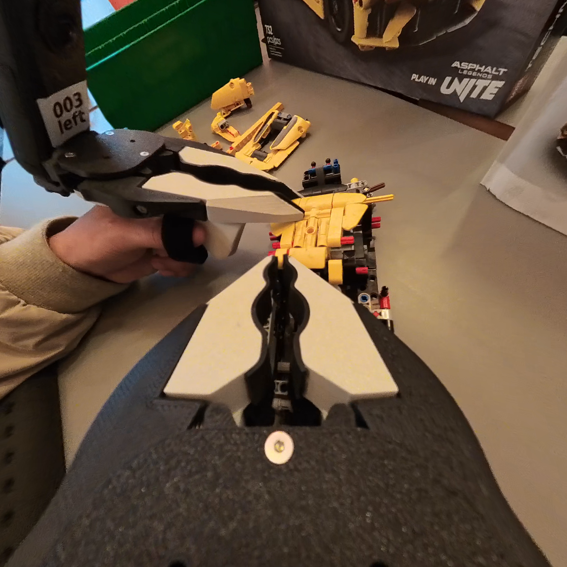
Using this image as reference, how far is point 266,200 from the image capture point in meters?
0.156

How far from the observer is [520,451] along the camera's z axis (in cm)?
14.1

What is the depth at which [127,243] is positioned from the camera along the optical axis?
176 mm

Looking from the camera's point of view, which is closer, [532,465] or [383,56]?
[532,465]

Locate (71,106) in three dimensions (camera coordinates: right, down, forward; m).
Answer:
(-0.133, -0.111, 0.149)

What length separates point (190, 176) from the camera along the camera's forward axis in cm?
16.0

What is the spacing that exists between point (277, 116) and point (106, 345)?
342 mm

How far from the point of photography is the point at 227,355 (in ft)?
0.243

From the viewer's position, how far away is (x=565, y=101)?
5.91 inches

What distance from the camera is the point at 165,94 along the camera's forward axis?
0.386m

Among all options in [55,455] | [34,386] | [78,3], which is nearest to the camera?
[78,3]

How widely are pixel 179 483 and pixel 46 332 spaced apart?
256 mm

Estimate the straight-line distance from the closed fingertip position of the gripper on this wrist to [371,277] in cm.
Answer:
6.7

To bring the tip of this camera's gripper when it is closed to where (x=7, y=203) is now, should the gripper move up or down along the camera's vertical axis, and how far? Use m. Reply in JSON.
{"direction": "up", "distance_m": 0.129}

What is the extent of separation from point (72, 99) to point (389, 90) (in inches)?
14.04

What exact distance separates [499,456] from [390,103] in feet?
1.213

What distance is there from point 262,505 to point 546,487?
0.191m

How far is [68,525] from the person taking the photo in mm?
43

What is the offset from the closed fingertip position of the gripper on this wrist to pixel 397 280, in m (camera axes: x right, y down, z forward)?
(0.098, 0.012, 0.051)

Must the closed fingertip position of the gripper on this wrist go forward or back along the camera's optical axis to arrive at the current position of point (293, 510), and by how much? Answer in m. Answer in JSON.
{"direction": "back", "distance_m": 0.111}

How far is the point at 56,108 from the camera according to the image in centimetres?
14.0

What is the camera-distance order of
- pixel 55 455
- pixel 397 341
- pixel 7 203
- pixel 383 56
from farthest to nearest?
pixel 7 203 → pixel 383 56 → pixel 55 455 → pixel 397 341

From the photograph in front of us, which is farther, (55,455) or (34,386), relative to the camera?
(34,386)

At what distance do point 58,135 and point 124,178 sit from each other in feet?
0.166

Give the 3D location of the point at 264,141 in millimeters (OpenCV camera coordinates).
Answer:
(-26, -194, 326)

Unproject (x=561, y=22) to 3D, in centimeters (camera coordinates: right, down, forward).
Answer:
(23.4, -22.0, 20.0)

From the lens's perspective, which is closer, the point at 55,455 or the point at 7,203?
the point at 55,455
